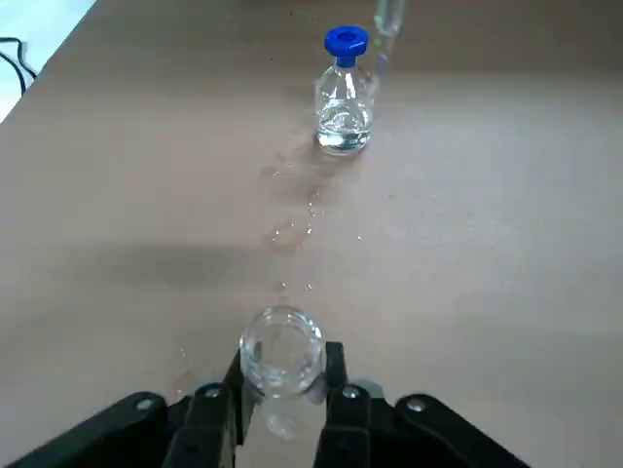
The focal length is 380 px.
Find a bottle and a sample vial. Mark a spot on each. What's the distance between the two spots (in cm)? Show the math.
Bottle: pixel (343, 97), depth ≈ 34.4 cm
Sample vial: pixel (282, 343), depth ≈ 14.6 cm
Offset across the image ≈ 17.4 cm
Depth offset = 34.4 - 14.6 = 19.8 cm
Distance = √(offset across the image² + depth offset²) = √(17.4² + 19.8²) = 26.4 cm
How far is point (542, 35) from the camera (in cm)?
49.9
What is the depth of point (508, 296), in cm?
29.2
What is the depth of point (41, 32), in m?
0.561
